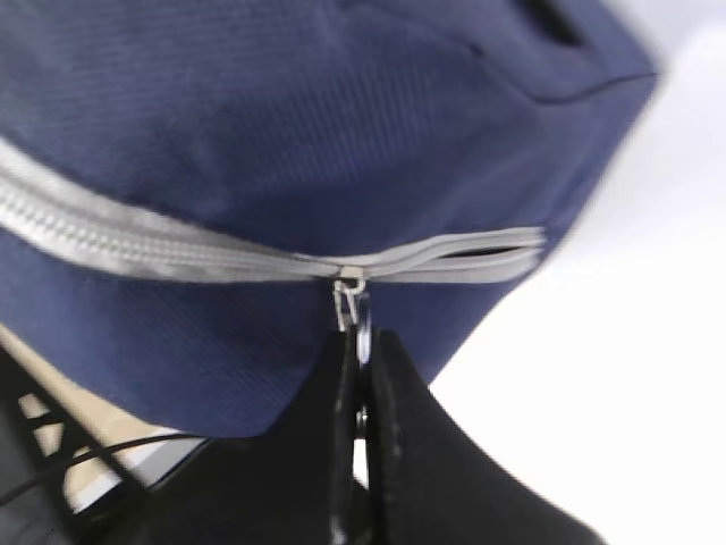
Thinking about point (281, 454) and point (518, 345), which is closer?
point (281, 454)

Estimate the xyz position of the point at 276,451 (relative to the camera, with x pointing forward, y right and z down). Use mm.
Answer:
(75, -12, 27)

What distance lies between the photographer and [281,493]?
0.065 m

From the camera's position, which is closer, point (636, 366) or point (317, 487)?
point (317, 487)

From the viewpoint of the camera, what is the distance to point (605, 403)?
293mm

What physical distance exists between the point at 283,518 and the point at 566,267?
0.268 meters

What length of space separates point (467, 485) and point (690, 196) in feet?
0.867

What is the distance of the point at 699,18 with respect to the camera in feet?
0.904

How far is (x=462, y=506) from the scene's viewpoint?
2.43 inches

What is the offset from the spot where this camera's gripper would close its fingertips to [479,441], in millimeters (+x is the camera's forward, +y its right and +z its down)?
(195, 65, 82)

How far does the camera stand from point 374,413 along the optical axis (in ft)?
0.298

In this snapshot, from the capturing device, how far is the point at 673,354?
0.281 meters

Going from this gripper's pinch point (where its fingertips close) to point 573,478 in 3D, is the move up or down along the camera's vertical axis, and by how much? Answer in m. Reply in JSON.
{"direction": "down", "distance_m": 0.095}

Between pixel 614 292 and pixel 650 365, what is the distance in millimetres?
40

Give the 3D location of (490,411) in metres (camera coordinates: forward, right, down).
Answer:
(0.314, 0.070, 0.090)

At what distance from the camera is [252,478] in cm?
6.8

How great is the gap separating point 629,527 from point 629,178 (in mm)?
179

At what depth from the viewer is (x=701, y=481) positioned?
10.89 inches

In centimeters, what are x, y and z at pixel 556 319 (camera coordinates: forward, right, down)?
(30.1, 10.3, 3.7)

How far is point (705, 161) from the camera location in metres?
0.276

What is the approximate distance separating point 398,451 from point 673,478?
26.9 cm

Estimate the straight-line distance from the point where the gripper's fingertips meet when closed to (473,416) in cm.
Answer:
21.7

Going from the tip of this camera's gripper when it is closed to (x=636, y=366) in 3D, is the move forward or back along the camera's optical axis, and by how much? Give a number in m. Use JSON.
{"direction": "forward", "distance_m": 0.166}

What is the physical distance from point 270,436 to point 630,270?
25.8cm
